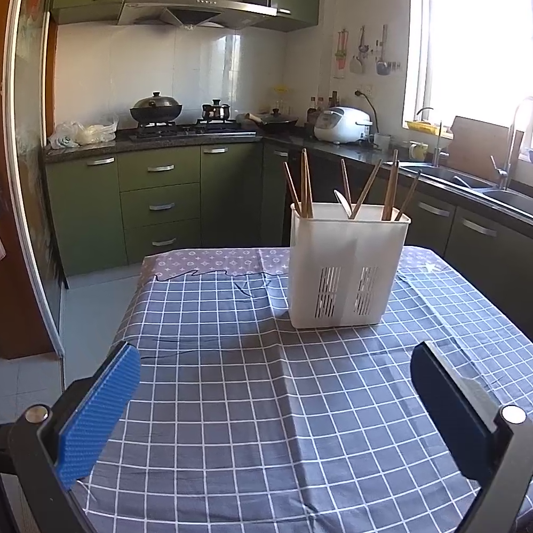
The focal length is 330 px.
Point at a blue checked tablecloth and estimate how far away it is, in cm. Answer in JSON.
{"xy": [278, 428], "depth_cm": 29.0}
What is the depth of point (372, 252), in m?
0.39
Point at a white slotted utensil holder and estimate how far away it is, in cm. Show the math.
Position in the image: (344, 271)
Endpoints: (288, 272), (395, 276)
Span in the image = sqrt((395 - 288)^2 + (276 - 272)^2) = 107 px
Physical span: about 14.0 cm
Depth = focal length * physical span / span in the image = 330 * 14.0 / 107 = 43.2 cm
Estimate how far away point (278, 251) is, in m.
0.65
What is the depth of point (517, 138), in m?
1.06
